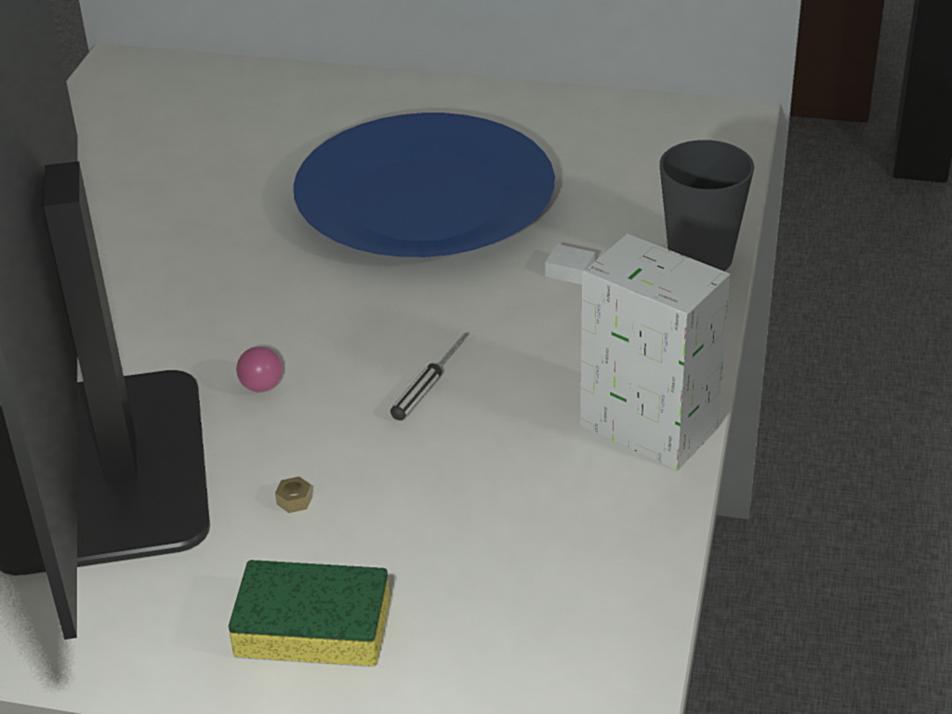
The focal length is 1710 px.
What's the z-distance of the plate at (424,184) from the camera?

That's 1.7 m.

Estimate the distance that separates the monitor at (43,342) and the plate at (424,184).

About 0.7 m apart.

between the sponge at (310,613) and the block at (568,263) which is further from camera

The block, it's more distant.

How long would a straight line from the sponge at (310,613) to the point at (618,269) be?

I get 0.4 m.

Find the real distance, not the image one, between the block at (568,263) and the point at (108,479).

About 0.5 m, straight-line.

